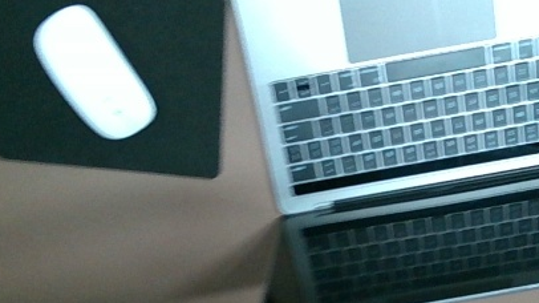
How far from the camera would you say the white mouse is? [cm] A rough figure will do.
42 centimeters
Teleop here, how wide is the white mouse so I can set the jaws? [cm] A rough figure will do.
6 centimeters
